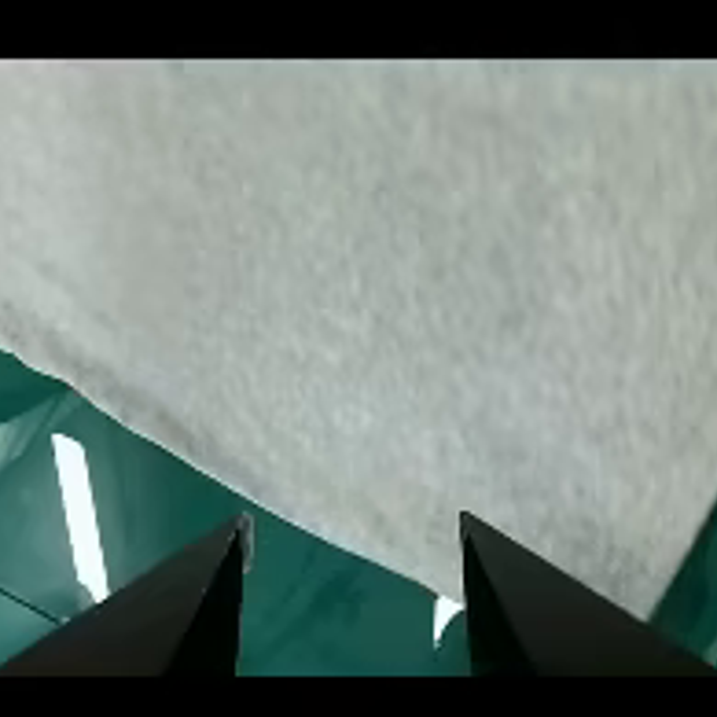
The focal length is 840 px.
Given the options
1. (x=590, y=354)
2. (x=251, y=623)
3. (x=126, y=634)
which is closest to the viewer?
(x=126, y=634)

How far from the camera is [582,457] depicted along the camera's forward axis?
0.276m

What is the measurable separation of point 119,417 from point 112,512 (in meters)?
0.058

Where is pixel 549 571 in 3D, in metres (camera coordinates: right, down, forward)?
(0.031, 0.034, 0.135)

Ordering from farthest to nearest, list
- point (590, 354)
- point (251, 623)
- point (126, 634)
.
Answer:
point (251, 623) → point (590, 354) → point (126, 634)

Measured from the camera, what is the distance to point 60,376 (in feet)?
1.276

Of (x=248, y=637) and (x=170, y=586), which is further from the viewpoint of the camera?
(x=248, y=637)

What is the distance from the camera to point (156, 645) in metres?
0.111

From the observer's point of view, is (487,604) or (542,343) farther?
(542,343)

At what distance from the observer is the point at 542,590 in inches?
4.98

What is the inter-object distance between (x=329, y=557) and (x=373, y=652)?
0.047m

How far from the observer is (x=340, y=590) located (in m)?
0.353

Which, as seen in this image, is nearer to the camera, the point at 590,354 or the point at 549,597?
the point at 549,597

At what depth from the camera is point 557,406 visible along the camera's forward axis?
27.5 centimetres

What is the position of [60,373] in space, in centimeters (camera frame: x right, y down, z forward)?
(-14.0, 0.7, 38.8)

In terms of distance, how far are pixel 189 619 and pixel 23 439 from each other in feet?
1.093

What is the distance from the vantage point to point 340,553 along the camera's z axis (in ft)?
1.134

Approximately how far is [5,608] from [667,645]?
476 mm

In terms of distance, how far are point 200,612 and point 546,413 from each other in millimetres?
173

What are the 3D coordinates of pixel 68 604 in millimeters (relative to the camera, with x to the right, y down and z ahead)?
(-164, 139, 459)

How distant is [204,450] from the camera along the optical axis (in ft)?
1.186

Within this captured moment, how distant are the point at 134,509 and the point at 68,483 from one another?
44 millimetres

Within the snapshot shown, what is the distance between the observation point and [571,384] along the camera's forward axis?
27.0 centimetres
